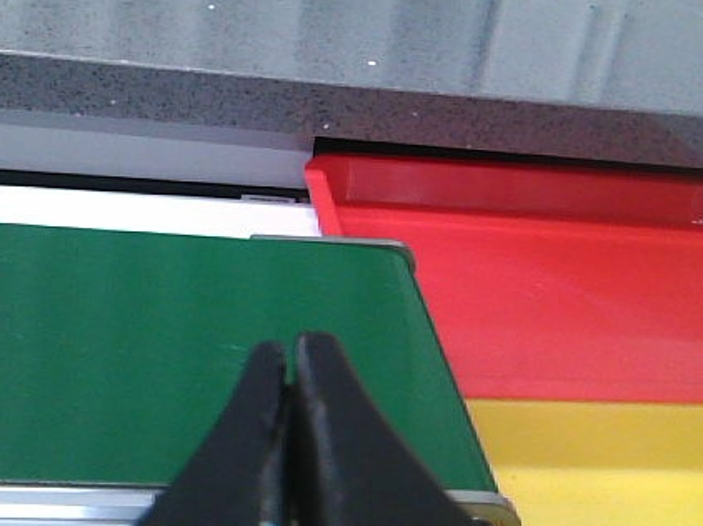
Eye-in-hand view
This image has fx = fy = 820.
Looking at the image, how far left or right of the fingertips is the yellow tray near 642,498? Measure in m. 0.148 m right.
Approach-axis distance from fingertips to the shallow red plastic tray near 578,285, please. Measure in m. Roughly 0.358 m.
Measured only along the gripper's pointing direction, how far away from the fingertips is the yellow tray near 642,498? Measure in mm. Roughly 188 mm.
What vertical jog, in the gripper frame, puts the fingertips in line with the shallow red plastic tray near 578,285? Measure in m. 0.170 m down.
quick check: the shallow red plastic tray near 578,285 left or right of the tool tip Right.
